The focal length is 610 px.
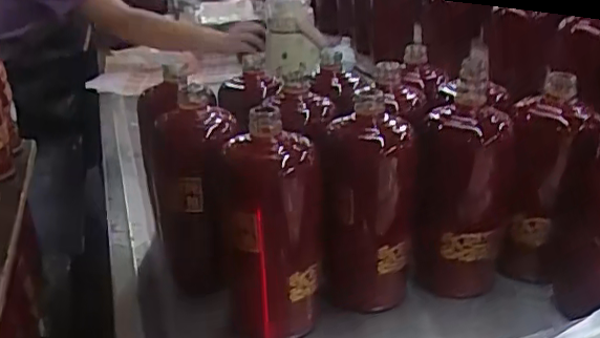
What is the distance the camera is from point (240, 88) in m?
0.721

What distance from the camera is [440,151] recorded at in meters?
0.551

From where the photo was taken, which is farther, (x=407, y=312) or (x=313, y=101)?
(x=313, y=101)

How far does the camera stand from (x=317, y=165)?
0.485m

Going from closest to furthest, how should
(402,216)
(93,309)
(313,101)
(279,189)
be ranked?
(279,189) → (402,216) → (313,101) → (93,309)

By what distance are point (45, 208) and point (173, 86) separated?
675 mm

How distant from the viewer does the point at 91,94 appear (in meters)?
1.339

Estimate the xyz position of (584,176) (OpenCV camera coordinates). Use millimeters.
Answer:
(258, 7, 555)

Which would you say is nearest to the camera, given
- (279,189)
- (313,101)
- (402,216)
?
(279,189)

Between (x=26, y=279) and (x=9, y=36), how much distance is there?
37.31 inches

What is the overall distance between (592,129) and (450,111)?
12.6 centimetres

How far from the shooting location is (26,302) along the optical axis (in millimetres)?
674

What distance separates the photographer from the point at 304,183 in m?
0.499

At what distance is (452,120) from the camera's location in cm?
56.0

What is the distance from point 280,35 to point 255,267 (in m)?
0.782

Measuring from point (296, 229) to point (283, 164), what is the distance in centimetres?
8.4

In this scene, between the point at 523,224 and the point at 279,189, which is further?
the point at 523,224

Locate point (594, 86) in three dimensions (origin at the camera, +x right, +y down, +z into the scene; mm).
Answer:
(412, -115, 858)

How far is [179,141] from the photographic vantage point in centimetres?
55.0

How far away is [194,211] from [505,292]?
0.962ft

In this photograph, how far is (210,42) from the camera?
131.1 cm

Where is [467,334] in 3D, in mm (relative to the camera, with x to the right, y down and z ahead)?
(141, 139, 516)

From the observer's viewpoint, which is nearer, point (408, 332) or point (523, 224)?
point (408, 332)
